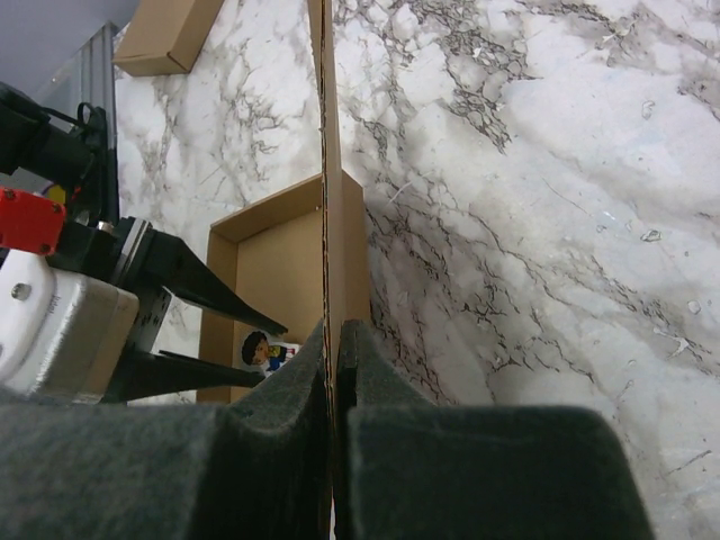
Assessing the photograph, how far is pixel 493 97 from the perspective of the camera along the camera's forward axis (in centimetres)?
30.8

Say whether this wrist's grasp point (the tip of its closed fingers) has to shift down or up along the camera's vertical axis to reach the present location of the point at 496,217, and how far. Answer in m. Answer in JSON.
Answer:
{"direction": "up", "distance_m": 0.053}

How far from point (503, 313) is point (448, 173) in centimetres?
10.6

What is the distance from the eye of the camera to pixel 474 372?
256 mm

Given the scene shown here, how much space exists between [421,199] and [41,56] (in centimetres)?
74.4

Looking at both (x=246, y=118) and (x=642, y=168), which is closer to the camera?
(x=642, y=168)

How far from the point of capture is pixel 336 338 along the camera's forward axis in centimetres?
11.8

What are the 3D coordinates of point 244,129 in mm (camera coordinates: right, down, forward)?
(-116, -140, 435)

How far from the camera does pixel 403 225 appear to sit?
311mm

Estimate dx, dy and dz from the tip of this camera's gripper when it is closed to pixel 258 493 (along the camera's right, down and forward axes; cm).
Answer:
(-0.3, 0.3, -10.7)

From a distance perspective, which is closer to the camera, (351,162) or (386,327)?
(386,327)

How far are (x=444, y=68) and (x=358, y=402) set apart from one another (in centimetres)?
32.1

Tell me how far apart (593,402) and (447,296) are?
0.099 m

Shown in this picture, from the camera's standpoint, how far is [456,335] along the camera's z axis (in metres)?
0.268

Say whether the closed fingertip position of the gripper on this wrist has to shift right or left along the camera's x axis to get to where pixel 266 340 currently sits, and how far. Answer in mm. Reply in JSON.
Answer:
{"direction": "left", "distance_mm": 58}

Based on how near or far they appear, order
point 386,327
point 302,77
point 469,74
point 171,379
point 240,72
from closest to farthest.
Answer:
point 171,379
point 386,327
point 469,74
point 302,77
point 240,72

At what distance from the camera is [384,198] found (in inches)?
12.86

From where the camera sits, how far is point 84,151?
537 millimetres

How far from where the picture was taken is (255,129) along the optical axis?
0.426m

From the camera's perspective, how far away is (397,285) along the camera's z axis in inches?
11.75

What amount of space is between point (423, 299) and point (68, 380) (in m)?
0.194

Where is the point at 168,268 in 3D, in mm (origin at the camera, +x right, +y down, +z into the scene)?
(-92, -2, 210)

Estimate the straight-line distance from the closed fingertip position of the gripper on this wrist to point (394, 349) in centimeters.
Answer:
14.2

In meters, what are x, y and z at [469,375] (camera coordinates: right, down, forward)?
(0.063, 0.060, 0.257)

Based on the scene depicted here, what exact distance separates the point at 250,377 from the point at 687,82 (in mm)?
310

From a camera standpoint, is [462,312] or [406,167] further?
[406,167]

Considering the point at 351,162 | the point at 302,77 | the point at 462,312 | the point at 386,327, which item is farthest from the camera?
the point at 302,77
